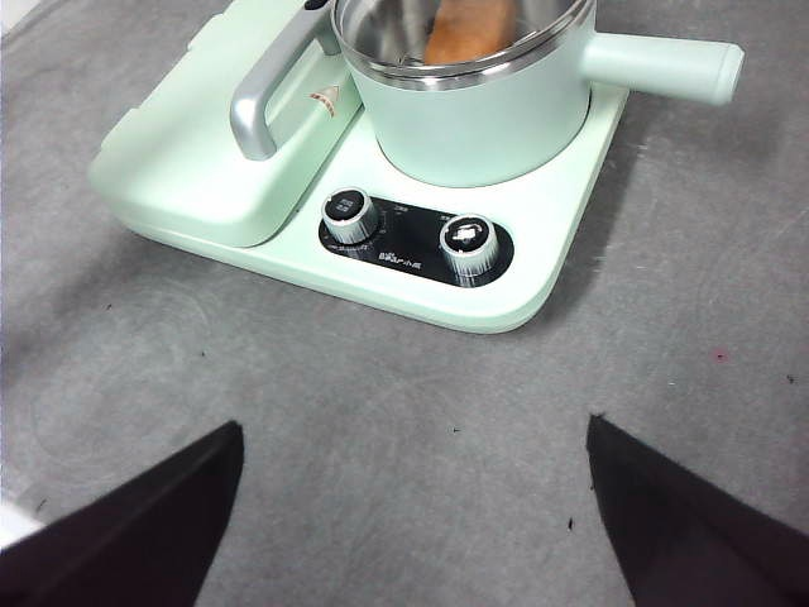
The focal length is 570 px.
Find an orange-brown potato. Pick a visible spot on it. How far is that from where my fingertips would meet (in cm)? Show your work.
Where the fingertips would meet: pixel (419, 438), depth ≈ 12.3 cm
Orange-brown potato: pixel (473, 28), depth ≈ 33.5 cm
Forward = object depth − fingertip depth = 33.5 − 12.3 = 21.2 cm
Right of the fingertips ≈ 3.3 cm
Down from the fingertips ≈ -19.0 cm
Straight-line distance = √(forward² + right² + down²) = √(21.2² + 3.3² + (-19.0)²) = 28.7 cm
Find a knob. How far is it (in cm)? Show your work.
Location: (349, 209)
Edge pixels: (338, 191), (362, 240)
Apparent span = √((362 − 338)² + (240 − 191)²) = 55 px
Physical span ≈ 3.6 cm
Distance from the camera = focal length × physical span ÷ apparent span = 570 × 3.6 ÷ 55 = 37.3 cm
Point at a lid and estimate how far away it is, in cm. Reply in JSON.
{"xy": [406, 43], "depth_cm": 38.0}
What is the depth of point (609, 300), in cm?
37.2
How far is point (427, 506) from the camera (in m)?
0.33
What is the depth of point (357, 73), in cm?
34.4
